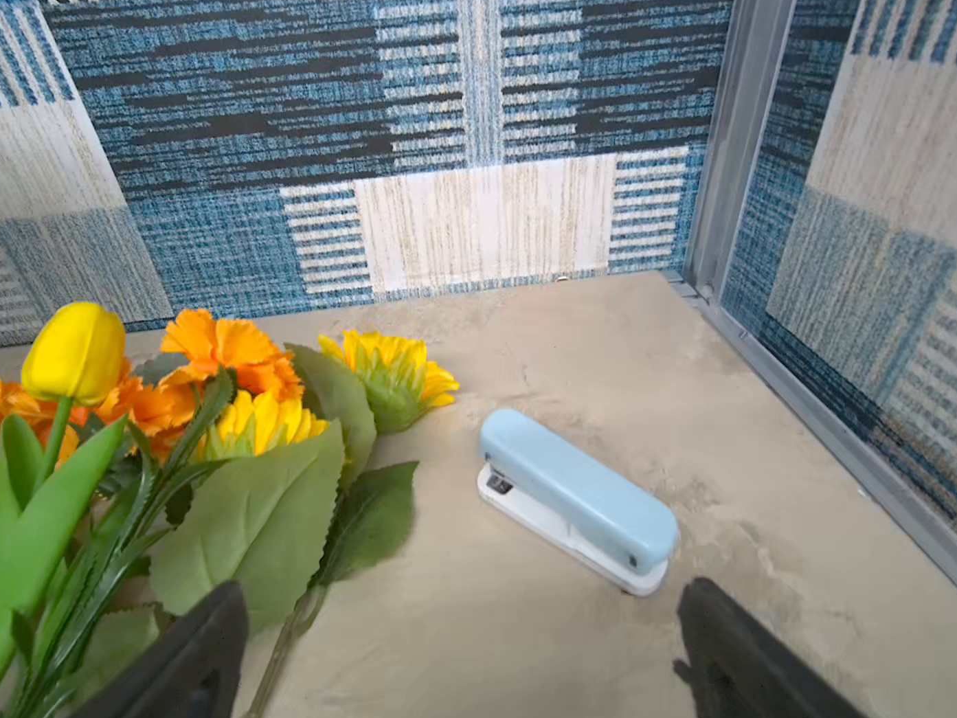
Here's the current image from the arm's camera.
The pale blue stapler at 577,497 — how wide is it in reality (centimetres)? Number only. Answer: 4.9
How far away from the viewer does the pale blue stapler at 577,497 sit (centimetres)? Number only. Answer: 22.4
